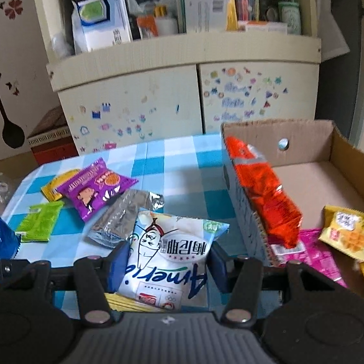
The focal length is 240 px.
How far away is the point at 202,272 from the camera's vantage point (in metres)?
0.117

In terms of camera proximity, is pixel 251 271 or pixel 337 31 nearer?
pixel 251 271

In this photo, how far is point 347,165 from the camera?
0.964 ft

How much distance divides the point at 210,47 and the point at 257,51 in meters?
0.089

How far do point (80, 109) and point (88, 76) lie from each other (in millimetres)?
68

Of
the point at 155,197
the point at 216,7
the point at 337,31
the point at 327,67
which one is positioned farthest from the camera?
the point at 327,67

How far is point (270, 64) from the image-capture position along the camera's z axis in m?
0.393

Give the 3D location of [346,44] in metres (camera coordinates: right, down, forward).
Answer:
(0.359, -0.298, 0.360)

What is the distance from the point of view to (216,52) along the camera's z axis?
1.228ft

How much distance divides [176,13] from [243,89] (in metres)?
0.193

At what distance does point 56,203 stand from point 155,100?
0.249 meters

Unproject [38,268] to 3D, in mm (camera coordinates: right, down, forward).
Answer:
(-54, 32, 74)

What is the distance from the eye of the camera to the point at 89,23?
0.339 meters

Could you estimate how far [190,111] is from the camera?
437mm

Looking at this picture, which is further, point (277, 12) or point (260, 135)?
point (277, 12)

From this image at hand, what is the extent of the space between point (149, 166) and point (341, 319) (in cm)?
37.0

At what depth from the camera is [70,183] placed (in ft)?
1.121

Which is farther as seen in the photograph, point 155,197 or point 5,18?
point 5,18

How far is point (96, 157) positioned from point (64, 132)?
0.247 meters

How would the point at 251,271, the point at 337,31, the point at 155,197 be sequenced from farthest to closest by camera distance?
the point at 337,31 → the point at 155,197 → the point at 251,271

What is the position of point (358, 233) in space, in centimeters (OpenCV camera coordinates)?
(18.9, 5.2, 20.0)

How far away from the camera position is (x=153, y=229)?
0.456ft

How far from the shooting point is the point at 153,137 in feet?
1.511
